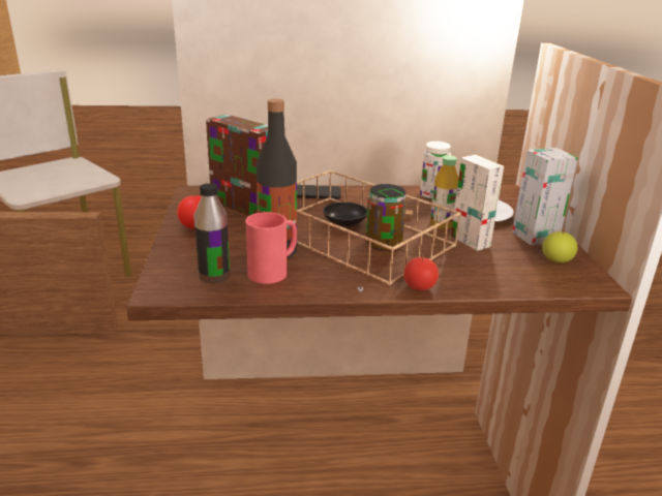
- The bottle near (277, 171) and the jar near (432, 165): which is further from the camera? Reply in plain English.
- I'd go with the jar.
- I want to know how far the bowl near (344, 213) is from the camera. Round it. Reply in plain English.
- Approximately 1.4 m.
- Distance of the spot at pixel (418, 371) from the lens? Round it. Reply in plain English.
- I'd say 2.1 m.
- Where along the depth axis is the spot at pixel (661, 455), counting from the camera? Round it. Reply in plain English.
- I'd estimate 1.8 m.
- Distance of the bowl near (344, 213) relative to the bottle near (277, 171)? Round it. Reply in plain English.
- I get 0.3 m.
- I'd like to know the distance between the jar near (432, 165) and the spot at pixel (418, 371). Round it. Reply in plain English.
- Around 0.9 m.
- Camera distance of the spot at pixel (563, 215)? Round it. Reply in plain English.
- The spot at pixel (563, 215) sits about 1.2 m away.
